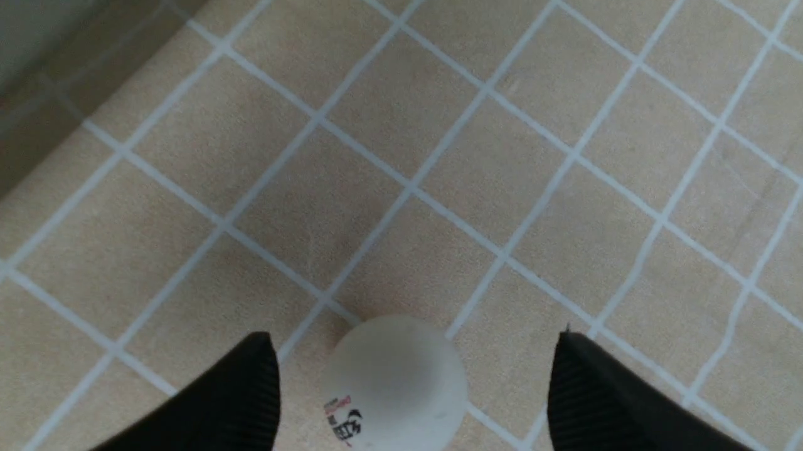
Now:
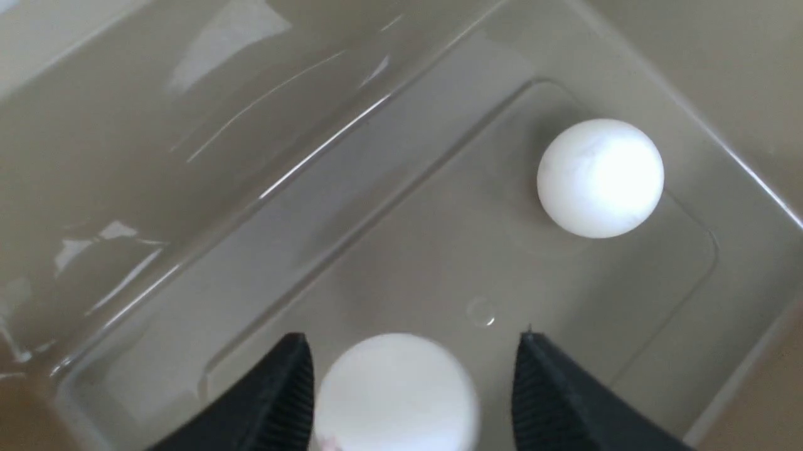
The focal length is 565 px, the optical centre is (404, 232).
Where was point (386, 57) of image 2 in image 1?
out of view
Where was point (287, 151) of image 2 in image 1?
out of view
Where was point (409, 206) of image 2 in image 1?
out of view
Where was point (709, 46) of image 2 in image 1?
out of view
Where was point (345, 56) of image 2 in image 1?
out of view
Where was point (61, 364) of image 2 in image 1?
out of view
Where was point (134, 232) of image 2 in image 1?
out of view
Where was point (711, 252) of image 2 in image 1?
out of view
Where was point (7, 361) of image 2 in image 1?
out of view
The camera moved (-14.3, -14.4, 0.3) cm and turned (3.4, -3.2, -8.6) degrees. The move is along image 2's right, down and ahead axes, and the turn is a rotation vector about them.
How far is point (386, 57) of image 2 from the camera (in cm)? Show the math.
Same point in image 1: out of view, so can't triangulate
Depth ≈ 20.4 cm
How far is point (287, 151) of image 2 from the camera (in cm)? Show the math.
Same point in image 1: out of view, so can't triangulate
Depth ≈ 19.6 cm
